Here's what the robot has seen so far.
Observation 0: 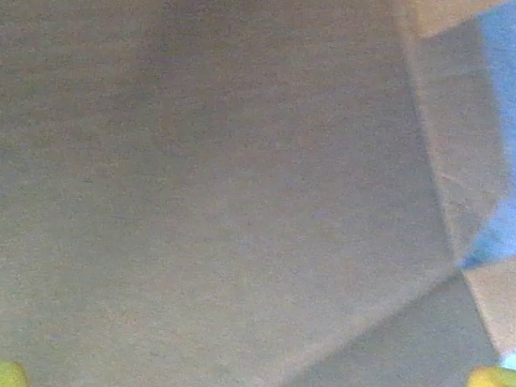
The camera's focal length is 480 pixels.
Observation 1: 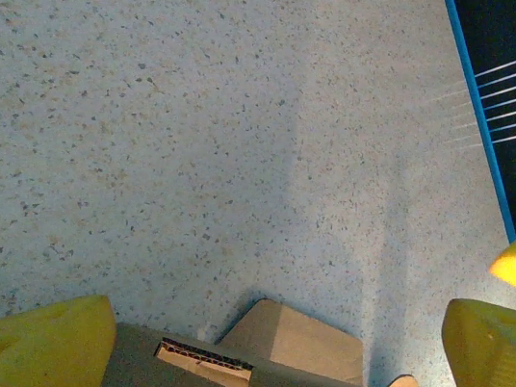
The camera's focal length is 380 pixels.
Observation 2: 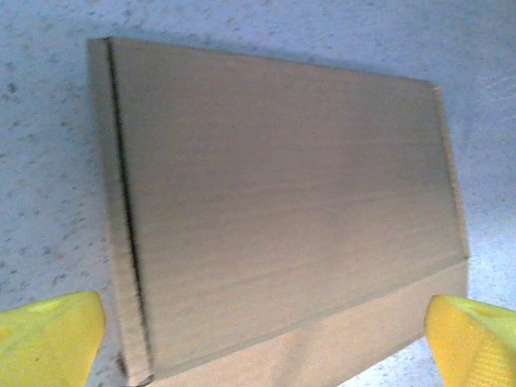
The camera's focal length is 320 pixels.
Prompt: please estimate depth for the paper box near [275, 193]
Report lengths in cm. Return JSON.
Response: {"value_cm": 18.7}

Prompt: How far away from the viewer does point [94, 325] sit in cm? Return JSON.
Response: {"value_cm": 9.0}

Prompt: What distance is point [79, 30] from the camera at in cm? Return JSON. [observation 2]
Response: {"value_cm": 19.3}

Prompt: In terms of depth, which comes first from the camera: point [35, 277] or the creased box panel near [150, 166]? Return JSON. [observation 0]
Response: {"value": "point [35, 277]"}

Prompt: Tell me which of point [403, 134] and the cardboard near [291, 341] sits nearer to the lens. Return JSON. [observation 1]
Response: {"value": "cardboard near [291, 341]"}

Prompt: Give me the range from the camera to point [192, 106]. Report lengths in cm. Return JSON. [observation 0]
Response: {"value_cm": 15.4}

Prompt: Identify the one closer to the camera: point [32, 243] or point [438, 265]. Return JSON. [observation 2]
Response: {"value": "point [32, 243]"}

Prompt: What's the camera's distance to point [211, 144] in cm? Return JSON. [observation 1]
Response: {"value_cm": 23.7}

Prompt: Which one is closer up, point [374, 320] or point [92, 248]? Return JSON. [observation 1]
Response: {"value": "point [92, 248]"}

